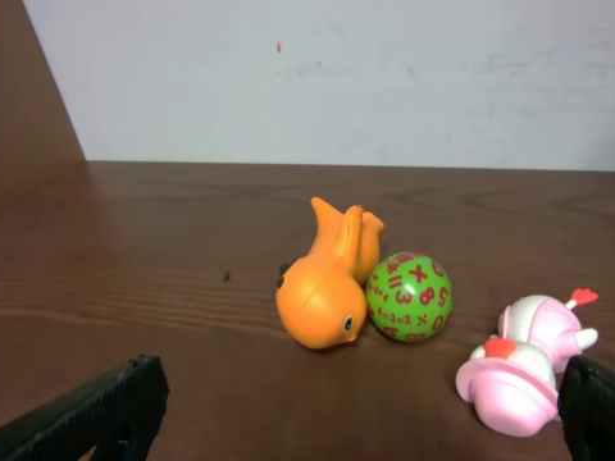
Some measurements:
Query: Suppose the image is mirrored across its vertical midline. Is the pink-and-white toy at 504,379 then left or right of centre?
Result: left
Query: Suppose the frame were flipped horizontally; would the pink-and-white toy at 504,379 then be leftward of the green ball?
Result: yes
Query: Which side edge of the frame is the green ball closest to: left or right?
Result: right
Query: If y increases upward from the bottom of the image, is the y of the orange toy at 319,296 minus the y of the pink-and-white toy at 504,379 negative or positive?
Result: positive
